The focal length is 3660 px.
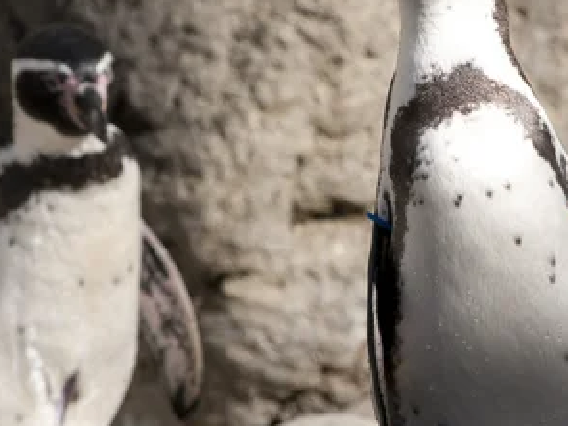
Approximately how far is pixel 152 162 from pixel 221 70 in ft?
1.47

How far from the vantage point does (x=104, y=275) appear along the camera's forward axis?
9920 millimetres

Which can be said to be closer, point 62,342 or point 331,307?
point 62,342

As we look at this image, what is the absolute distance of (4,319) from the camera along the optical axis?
9.97 m

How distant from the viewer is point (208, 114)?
1206 centimetres

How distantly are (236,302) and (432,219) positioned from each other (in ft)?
22.1

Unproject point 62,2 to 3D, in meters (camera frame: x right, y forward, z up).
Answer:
(-0.74, 12.14, 0.70)

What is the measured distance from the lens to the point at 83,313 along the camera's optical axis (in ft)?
32.7

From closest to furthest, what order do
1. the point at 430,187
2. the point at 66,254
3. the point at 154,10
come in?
the point at 430,187, the point at 66,254, the point at 154,10

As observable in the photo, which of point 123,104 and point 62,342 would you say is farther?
point 123,104

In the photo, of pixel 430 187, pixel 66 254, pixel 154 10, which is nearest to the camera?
pixel 430 187

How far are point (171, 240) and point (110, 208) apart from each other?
8.57 feet

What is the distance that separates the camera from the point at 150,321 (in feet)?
36.6

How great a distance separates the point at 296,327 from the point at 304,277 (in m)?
0.17

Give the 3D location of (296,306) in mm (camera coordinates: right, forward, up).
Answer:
(42, 12399, -316)

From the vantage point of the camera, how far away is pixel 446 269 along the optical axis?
572 cm

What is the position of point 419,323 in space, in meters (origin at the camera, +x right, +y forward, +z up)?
(0.21, 5.80, -0.17)

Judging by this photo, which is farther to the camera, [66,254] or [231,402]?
[231,402]

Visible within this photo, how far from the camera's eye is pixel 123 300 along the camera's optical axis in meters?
10.1

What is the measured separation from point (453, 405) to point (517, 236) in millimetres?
311

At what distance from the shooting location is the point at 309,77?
39.7 ft

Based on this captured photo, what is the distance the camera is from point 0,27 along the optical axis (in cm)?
1267

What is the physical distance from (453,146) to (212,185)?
6.50 metres
